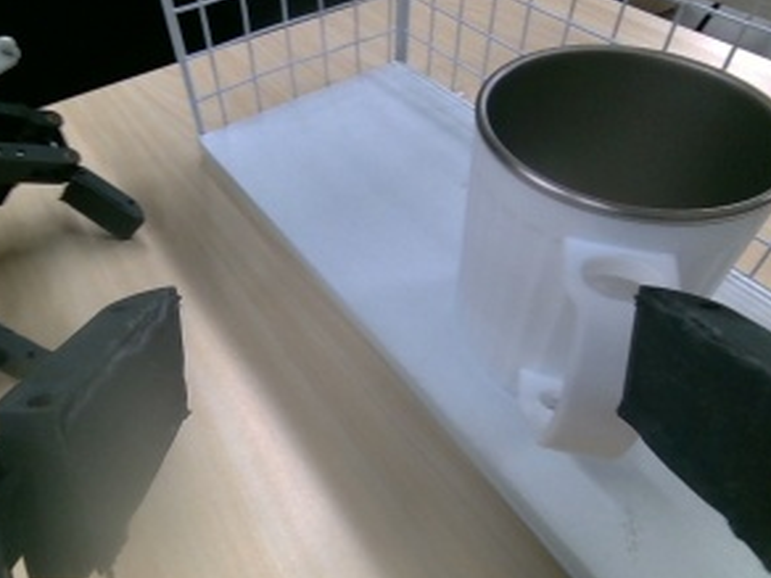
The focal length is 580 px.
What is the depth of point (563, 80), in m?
0.198
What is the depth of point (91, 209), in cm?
29.6
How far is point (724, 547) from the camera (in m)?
0.182
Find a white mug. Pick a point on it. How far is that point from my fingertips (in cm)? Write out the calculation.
Where the fingertips would meet: pixel (398, 315), depth ≈ 11.2 cm
White mug: pixel (635, 170), depth ≈ 20.8 cm
Ahead = object depth − fingertip depth = 20.8 − 11.2 = 9.6 cm
Right of the fingertips ≈ 9.4 cm
Down from the fingertips ≈ -4.7 cm
Straight-line distance = √(ahead² + right² + down²) = √(9.6² + 9.4² + (-4.7)²) = 14.2 cm
